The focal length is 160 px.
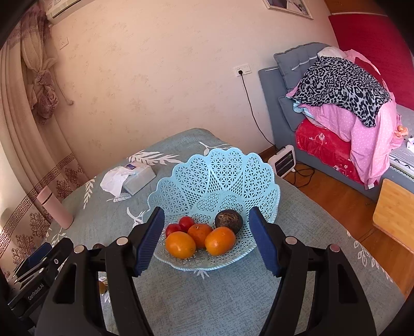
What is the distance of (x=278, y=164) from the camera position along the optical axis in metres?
1.198

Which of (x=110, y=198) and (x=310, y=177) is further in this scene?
(x=310, y=177)

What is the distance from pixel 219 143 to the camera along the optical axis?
479mm

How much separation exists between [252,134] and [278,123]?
28.9cm

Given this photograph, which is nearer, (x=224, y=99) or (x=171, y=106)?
(x=171, y=106)

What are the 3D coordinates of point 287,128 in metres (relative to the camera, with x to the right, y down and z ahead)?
(0.759, -0.379, 1.300)

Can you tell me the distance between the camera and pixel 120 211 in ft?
1.178

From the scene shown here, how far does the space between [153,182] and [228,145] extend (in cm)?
23.7

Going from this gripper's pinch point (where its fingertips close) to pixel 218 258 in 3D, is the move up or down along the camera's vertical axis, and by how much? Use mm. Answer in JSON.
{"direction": "down", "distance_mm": 76}

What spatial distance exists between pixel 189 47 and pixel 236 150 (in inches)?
45.18

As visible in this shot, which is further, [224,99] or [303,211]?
[224,99]

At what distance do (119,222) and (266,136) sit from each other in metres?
1.533

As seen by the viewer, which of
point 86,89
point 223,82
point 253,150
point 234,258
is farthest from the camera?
point 253,150

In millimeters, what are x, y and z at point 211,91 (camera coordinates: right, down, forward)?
(46, -624, 1163)

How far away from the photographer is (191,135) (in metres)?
0.570

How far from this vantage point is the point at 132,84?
3.052 ft

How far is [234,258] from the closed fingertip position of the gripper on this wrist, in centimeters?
7.3

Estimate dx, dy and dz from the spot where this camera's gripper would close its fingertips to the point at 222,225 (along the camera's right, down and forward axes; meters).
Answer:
(0.024, 0.043, 0.086)

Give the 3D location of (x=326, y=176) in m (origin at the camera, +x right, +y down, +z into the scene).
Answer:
(1.024, 0.060, 1.053)

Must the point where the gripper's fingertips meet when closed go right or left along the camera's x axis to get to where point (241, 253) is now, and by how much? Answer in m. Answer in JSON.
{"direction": "right", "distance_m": 0.041}

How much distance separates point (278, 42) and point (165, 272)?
1.979 meters

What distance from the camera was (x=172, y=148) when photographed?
0.554 meters

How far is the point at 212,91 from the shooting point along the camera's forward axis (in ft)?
3.827

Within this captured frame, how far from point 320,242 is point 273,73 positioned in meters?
1.490

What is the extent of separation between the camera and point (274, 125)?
143.0 centimetres

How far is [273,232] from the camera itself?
8.1cm

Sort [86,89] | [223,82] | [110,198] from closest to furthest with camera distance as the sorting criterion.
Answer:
1. [110,198]
2. [86,89]
3. [223,82]
